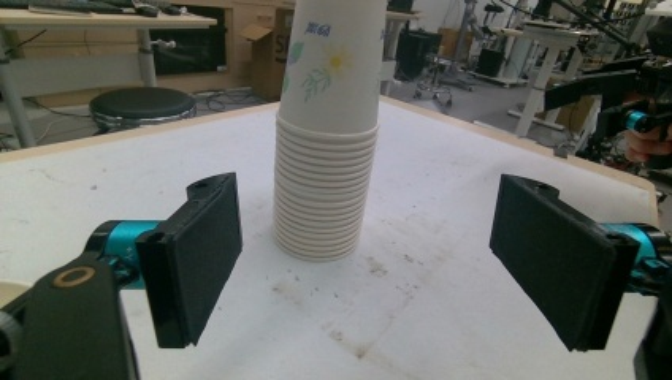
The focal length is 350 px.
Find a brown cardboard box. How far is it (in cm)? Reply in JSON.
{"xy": [270, 40], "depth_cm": 242.7}
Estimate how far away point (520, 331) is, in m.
0.227
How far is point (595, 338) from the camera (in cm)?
6.9
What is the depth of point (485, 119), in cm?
297.3
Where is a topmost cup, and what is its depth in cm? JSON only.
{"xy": [330, 98], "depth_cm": 20.3}
